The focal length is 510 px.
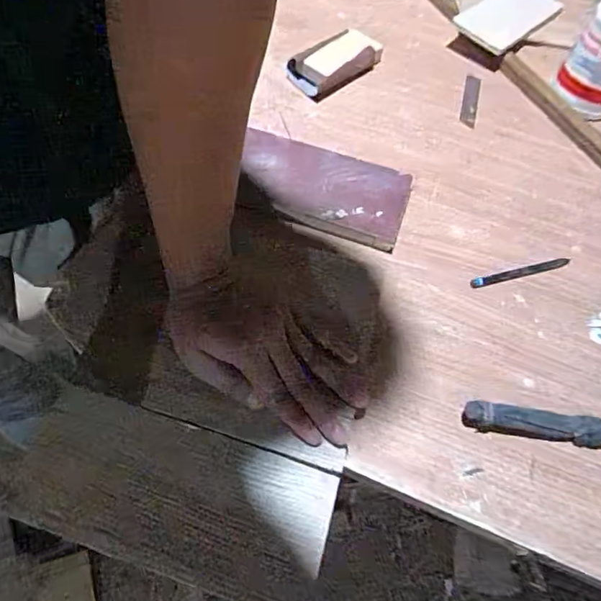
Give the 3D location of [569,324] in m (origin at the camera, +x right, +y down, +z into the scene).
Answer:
(0.237, 0.022, 0.487)

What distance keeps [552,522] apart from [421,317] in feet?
0.605

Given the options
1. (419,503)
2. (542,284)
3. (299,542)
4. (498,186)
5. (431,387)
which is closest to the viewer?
(299,542)

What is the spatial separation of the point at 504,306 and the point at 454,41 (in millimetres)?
376

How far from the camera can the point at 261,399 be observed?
1.243ft

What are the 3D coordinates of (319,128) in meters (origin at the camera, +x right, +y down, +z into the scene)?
(0.019, -0.199, 0.603)

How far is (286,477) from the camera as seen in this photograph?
36.5 cm

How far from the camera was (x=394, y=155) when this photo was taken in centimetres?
59.2

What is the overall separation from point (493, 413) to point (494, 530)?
84mm

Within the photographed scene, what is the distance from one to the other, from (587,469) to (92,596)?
91.3 cm

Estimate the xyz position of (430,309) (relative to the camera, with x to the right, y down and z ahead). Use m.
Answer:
(0.114, 0.009, 0.477)

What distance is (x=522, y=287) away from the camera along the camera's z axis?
0.501 m

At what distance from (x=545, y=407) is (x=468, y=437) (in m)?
0.072

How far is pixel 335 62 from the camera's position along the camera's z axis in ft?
1.977

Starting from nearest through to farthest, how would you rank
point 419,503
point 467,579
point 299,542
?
point 299,542, point 419,503, point 467,579

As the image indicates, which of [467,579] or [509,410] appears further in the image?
[467,579]

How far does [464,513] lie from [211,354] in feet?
0.718

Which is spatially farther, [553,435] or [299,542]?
[553,435]

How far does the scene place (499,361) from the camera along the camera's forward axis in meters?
0.461

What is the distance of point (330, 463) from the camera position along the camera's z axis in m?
0.376

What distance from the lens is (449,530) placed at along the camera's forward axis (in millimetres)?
1100

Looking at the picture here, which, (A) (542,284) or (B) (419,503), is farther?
(A) (542,284)

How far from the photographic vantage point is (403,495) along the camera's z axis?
0.389 metres
